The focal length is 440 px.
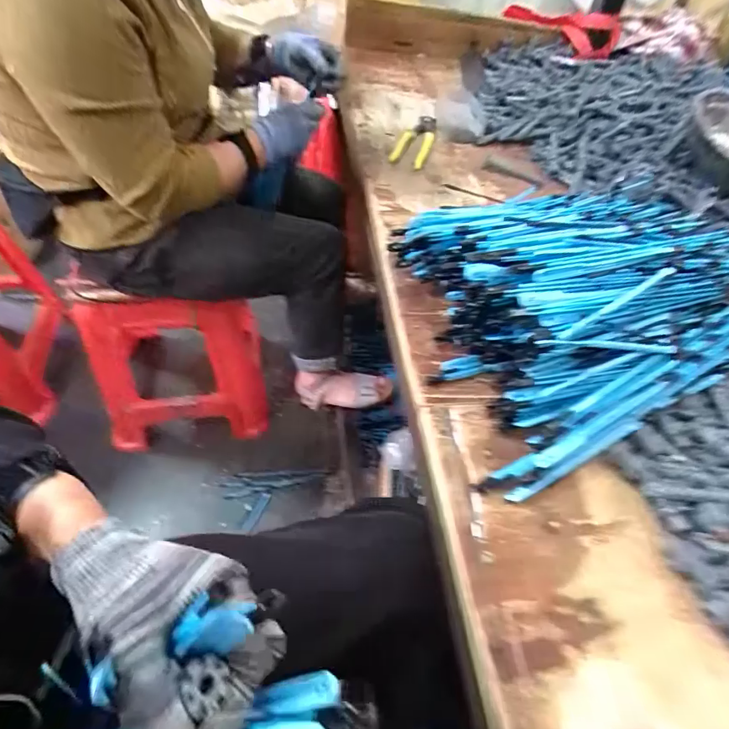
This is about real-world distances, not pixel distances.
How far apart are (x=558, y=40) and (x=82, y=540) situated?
129.4 cm

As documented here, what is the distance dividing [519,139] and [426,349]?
0.54 metres

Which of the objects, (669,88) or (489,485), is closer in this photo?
(489,485)

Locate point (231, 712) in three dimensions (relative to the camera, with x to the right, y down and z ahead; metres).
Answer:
(-0.061, 0.160, 0.203)

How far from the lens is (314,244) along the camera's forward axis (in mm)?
833

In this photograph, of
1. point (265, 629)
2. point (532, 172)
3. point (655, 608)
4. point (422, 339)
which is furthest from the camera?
point (532, 172)

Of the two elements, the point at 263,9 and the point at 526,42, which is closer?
the point at 526,42

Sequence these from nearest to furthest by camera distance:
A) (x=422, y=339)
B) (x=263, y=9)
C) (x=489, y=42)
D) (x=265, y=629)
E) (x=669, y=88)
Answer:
(x=265, y=629), (x=422, y=339), (x=669, y=88), (x=489, y=42), (x=263, y=9)

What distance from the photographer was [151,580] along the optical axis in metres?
0.23

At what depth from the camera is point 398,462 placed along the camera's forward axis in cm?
94.5

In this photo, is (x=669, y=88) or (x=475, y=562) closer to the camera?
(x=475, y=562)

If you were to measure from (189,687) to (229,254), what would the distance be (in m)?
0.68

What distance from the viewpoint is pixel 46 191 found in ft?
2.10

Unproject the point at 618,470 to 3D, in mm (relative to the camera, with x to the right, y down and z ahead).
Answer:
(217, 91, 377)

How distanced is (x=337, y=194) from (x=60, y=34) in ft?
1.93

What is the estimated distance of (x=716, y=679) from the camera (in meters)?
0.29

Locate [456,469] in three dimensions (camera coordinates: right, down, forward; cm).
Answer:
(7.5, 8.7, 36.3)

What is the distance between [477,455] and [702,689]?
203 millimetres

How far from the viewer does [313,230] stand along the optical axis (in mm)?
827

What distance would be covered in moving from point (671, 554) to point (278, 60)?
0.94 meters

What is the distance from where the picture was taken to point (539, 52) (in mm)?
1004

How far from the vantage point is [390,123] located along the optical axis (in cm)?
81.4

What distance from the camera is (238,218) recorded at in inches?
30.40
